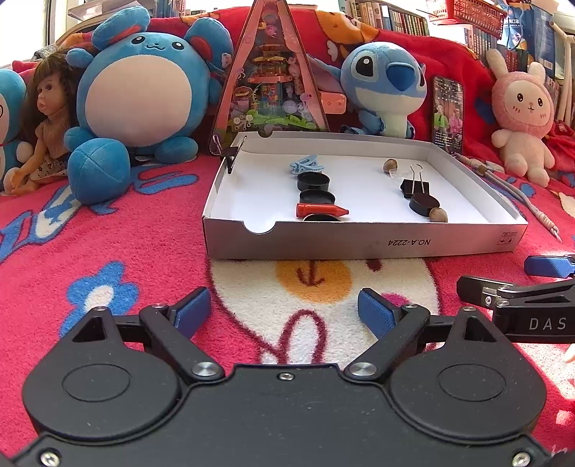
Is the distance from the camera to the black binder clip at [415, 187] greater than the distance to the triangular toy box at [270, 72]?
No.

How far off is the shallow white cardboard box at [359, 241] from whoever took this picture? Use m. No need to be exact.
0.18 metres.

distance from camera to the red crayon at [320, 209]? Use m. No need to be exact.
0.23 metres.

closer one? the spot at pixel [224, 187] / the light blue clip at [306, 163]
The spot at pixel [224, 187].

